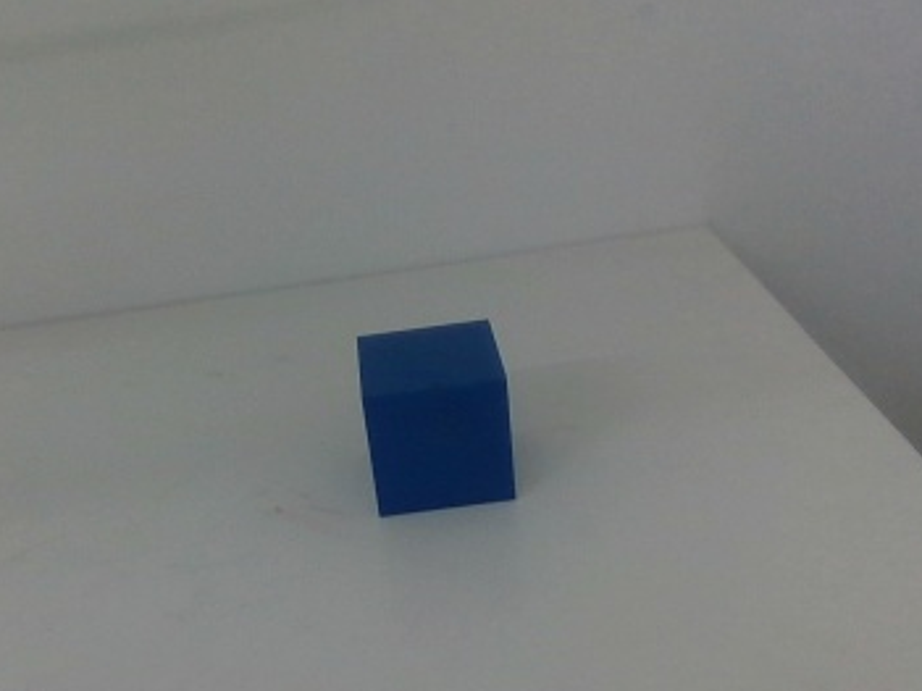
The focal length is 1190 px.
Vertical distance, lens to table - 239 mm
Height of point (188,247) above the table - 29 mm
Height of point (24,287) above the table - 19 mm
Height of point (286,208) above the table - 43 mm
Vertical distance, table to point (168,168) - 71 mm
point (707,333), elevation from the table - 0 mm
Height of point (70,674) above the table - 0 mm
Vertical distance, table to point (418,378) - 52 mm
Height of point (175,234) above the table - 37 mm
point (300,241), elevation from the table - 24 mm
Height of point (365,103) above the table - 91 mm
